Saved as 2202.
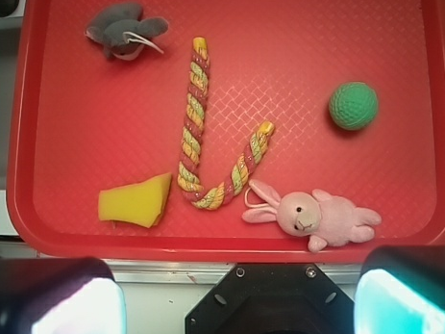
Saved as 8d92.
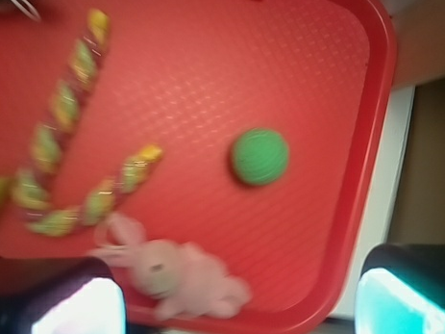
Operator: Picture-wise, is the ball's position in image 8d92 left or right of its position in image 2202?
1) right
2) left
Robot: 2) left
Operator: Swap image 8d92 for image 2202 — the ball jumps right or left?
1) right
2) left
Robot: 1) right
